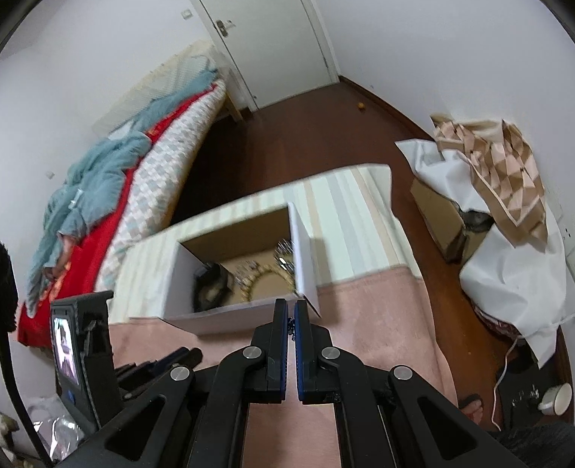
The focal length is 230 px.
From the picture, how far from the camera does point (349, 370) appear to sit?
0.065 metres

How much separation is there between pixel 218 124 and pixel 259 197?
211.5cm

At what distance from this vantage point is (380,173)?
39.3cm

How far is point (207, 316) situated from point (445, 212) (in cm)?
64.7

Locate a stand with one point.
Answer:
(81, 349)

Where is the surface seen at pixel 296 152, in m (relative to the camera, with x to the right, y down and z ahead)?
(0.053, -0.486, 1.326)

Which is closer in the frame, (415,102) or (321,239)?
(321,239)

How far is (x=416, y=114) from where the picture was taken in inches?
37.46

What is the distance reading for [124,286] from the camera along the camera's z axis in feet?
1.379

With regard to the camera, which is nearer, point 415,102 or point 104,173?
point 104,173

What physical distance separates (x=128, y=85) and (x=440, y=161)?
8.499 feet

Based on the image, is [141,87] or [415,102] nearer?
[415,102]

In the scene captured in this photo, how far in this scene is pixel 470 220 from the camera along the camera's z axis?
1.609ft

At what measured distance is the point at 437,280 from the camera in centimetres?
61.6

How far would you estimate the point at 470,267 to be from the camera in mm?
487

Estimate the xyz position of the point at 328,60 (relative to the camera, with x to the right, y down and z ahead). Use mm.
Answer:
(384, -1674, 1754)

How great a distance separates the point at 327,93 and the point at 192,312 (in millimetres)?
2132

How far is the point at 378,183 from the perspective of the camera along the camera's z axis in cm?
37.9

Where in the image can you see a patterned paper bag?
(508, 178)
